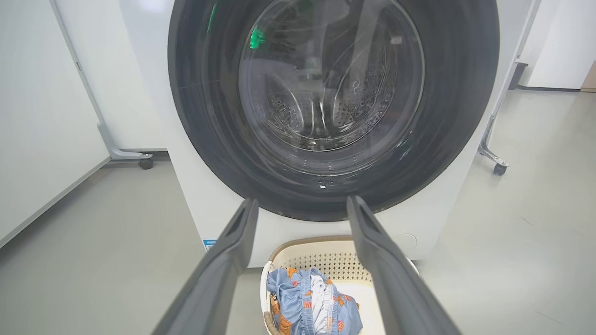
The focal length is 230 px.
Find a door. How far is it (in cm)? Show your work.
Position in the image: (209, 116)
Opposite edges: (177, 110), (483, 110)
Apparent size = 483 − 177 = 306 px
True size ≈ 46.7 cm
Depth = focal length × true size / apparent size = 230 × 46.7 / 306 = 35.1 cm
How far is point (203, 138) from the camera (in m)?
0.37
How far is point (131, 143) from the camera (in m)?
1.08
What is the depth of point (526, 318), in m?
0.49
